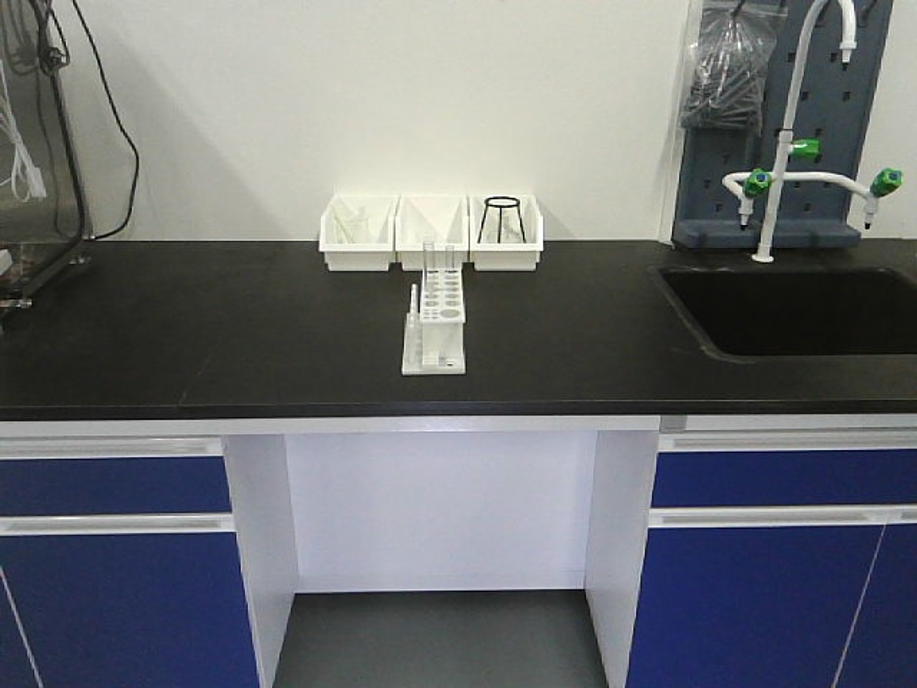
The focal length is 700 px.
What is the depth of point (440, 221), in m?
1.66
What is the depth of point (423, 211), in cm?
165.1
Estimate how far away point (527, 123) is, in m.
1.58
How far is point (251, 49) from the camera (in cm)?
152.7
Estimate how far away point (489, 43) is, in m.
1.52
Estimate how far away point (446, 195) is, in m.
1.64
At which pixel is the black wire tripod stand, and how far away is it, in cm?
(500, 207), 163.3 cm
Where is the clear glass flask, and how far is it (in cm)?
(502, 224), 157.0 cm
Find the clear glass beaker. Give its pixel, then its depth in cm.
(350, 224), 162.3 cm
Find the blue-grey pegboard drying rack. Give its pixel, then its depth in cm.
(834, 96), 154.2 cm
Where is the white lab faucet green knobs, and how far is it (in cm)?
(884, 182), 128.9 cm
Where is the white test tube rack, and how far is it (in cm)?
(434, 328), 109.7 cm
